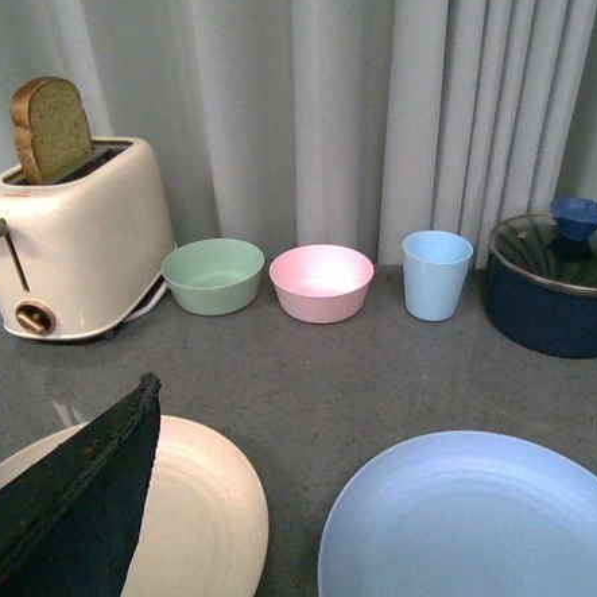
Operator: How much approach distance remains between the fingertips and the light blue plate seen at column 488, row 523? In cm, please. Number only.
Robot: 16.7
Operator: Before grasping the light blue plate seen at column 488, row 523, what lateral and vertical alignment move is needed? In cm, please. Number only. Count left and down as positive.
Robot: [-10.2, 27.1]
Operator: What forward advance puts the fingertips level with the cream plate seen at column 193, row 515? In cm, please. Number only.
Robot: 16.6
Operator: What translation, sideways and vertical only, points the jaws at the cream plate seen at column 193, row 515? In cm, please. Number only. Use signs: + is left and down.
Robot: [10.7, 26.2]
